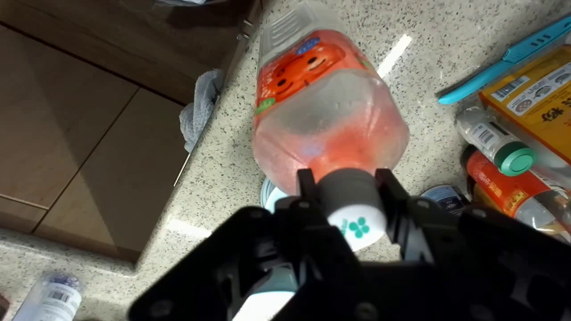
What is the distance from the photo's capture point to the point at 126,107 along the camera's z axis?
1.039 meters

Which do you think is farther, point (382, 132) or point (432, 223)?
point (382, 132)

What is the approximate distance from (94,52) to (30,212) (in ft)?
2.521

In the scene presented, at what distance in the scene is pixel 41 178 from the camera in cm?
68.8

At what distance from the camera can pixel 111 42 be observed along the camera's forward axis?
3.826 feet

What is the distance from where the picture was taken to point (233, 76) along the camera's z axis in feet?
1.382

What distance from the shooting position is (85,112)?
917 millimetres

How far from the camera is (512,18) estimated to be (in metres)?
0.406

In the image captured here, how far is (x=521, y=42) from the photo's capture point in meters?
0.418

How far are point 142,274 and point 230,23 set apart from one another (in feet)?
2.971

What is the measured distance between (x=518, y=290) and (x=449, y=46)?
38.4 cm

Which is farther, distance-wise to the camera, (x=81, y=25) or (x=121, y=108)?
(x=81, y=25)

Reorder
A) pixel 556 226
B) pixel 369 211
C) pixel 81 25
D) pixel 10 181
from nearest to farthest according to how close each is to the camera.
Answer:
pixel 369 211 → pixel 556 226 → pixel 10 181 → pixel 81 25

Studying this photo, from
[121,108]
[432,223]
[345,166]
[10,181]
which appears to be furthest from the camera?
[121,108]

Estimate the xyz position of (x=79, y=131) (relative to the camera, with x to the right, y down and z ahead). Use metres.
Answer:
(-0.541, -0.078, 0.850)

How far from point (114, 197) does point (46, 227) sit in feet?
0.490

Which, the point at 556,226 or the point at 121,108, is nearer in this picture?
the point at 556,226

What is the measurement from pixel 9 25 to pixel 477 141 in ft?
4.663

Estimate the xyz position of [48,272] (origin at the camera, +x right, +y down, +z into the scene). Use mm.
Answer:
(-429, 200, 586)

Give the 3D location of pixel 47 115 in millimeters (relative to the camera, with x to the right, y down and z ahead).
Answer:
(-612, -116, 832)

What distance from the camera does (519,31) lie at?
1.365 feet

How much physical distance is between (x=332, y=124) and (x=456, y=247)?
0.314ft

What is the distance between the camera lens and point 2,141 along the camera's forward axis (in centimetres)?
70.7
